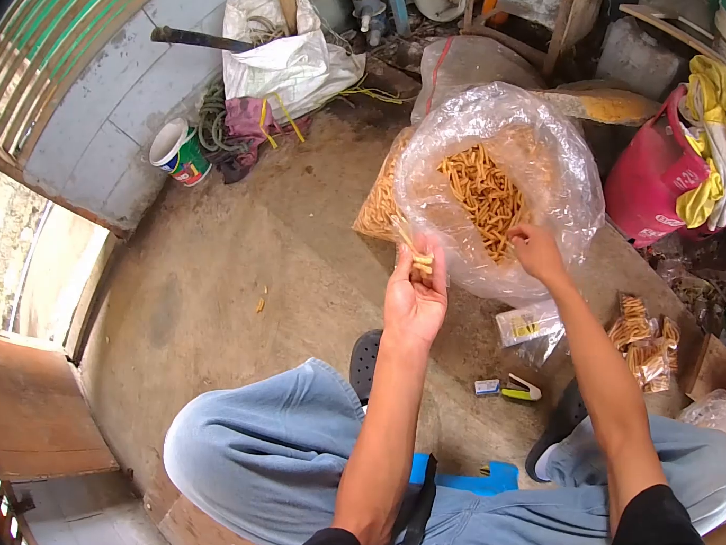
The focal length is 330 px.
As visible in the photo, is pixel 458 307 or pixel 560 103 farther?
pixel 458 307

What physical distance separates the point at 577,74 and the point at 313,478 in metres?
1.262

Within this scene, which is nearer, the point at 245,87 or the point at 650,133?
the point at 650,133

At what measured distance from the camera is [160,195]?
1.070 m

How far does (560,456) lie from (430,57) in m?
0.965

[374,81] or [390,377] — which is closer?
[390,377]

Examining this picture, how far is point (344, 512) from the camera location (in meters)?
0.295

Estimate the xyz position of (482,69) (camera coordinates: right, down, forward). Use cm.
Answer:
(27.6, -51.9, 66.6)

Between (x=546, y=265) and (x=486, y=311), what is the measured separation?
0.287 meters

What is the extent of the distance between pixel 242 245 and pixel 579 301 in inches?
33.40

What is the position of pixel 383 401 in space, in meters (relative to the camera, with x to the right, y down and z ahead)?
(0.020, 0.143, 0.343)

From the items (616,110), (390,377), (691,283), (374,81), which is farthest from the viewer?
(374,81)

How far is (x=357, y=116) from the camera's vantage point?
0.905 metres

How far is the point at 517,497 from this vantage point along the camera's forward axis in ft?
1.110

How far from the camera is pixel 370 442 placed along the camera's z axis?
0.333m

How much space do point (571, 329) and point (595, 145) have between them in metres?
0.559

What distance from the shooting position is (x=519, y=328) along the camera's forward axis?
0.633 m

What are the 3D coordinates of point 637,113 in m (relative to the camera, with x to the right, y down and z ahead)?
(0.544, -0.344, 0.427)

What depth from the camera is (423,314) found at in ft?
1.202

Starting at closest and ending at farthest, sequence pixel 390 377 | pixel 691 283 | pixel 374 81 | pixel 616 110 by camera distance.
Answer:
pixel 390 377 → pixel 616 110 → pixel 691 283 → pixel 374 81

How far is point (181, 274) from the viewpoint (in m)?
0.948

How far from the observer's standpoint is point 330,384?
512mm

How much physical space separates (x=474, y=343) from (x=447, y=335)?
0.205 ft
